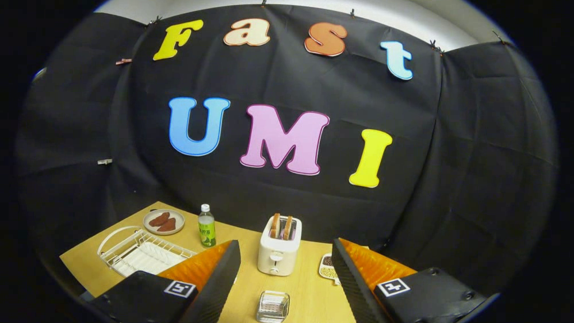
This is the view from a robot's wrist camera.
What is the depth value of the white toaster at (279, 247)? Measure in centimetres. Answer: 48 centimetres
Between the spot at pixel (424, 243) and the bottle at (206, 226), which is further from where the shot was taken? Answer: the spot at pixel (424, 243)
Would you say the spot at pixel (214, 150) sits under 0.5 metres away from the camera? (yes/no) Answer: no
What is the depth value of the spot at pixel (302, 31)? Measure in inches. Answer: 26 inches
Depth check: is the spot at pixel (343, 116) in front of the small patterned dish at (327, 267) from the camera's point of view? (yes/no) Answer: no
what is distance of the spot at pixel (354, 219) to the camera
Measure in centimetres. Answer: 84 centimetres
